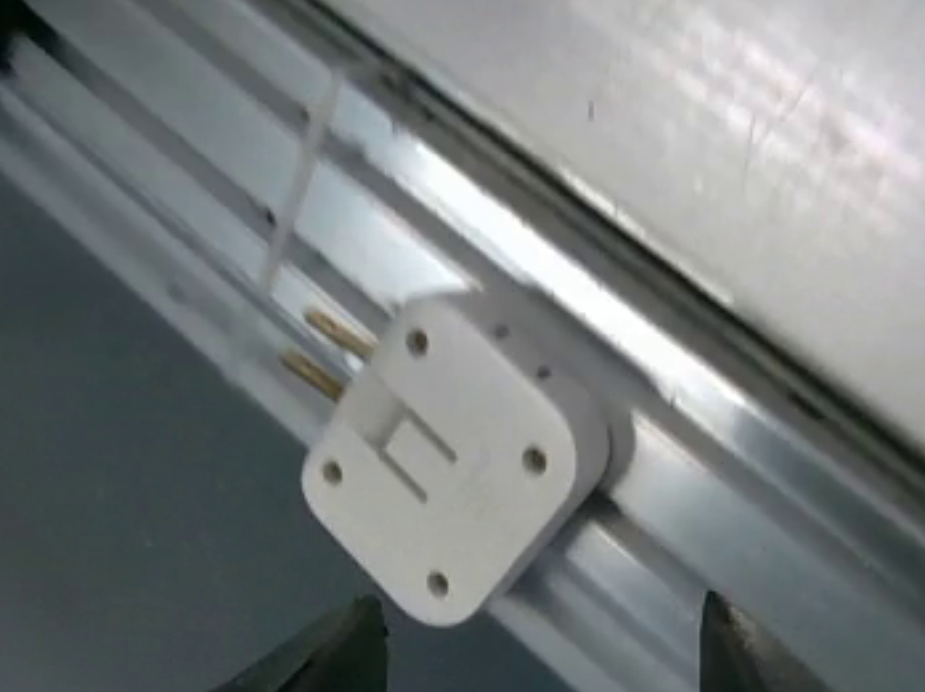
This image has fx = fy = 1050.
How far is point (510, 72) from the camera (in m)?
0.21
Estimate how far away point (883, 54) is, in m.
0.17
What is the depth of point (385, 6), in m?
0.22
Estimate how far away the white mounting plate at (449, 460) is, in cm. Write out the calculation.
Actual size ~ 5.7 cm
Opposite edges: (360, 371), (543, 548)
Size in the image = sqrt((543 - 360)**2 + (548 - 371)**2) = 255 px
Distance = focal length * actual size / size in the image = 1050 * 5.7 / 255 = 23.5 cm
